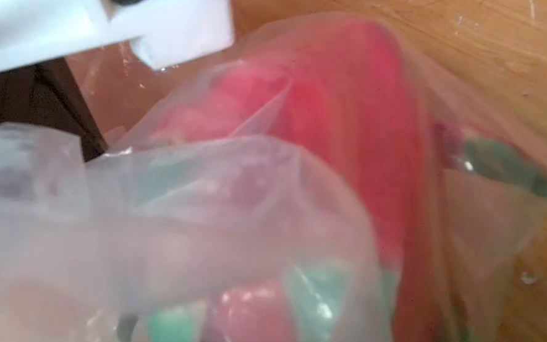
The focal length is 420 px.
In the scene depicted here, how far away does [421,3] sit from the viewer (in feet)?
0.776

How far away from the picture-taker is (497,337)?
0.166 metres

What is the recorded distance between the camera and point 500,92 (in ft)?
0.683

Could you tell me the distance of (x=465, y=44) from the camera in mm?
222

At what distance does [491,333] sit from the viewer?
167 millimetres

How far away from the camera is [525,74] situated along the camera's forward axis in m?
0.211

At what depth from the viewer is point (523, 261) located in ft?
0.579

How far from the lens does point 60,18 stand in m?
0.089

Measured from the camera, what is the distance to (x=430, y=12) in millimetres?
233

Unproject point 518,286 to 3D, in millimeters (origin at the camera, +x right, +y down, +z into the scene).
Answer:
(86, 38, 173)
